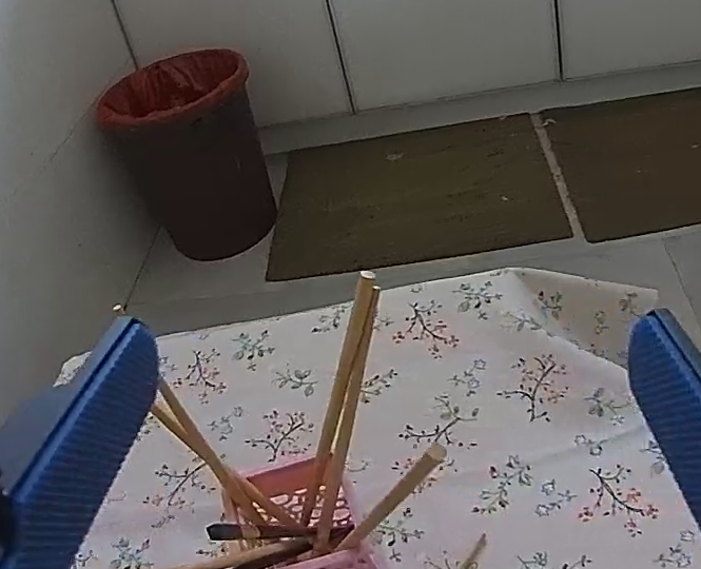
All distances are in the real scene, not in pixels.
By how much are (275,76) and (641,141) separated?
2.308 ft

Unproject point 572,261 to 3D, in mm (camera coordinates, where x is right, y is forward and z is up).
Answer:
(333, 943, 27)

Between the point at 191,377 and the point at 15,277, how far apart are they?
397 millimetres

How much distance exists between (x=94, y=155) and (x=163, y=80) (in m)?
0.20

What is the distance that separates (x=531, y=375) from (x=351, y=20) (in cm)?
81.7

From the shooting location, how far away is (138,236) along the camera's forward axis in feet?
3.82

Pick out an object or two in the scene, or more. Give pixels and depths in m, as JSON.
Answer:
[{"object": "red liner", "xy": [178, 83], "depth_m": 1.111}, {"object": "floral cloth", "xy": [565, 509], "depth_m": 0.418}, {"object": "pink slotted utensil holder", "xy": [314, 551], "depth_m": 0.357}]

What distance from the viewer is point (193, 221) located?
3.549ft

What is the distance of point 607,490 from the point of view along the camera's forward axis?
0.42m

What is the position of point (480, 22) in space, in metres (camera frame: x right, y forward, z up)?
(0.232, 1.082, 0.465)

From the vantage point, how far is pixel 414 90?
3.917 ft

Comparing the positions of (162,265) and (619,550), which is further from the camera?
(162,265)

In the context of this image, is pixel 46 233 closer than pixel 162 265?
Yes

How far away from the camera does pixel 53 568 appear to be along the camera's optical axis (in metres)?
0.08

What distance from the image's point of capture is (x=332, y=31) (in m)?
1.11

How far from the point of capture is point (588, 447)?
0.45 metres

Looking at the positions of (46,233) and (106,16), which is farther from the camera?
(106,16)

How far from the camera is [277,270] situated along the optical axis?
1079 mm
